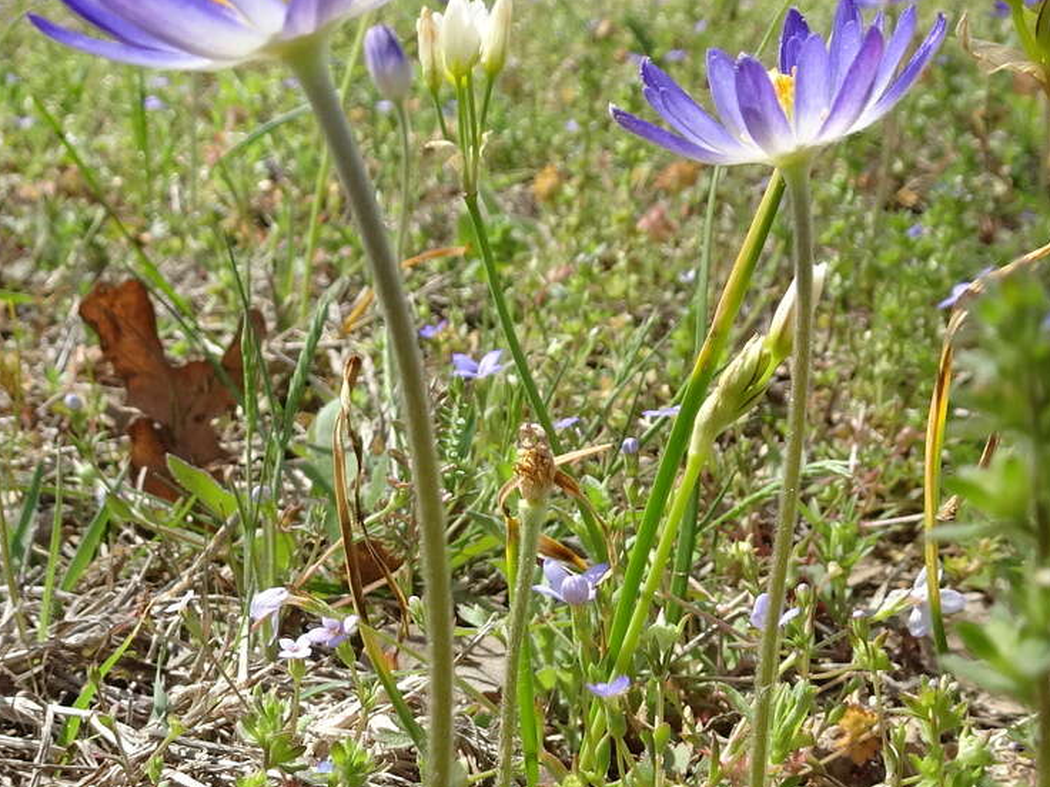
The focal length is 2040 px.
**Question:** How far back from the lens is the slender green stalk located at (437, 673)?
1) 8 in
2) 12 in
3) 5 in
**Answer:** 1

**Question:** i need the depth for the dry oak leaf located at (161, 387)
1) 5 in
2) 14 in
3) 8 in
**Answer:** 2

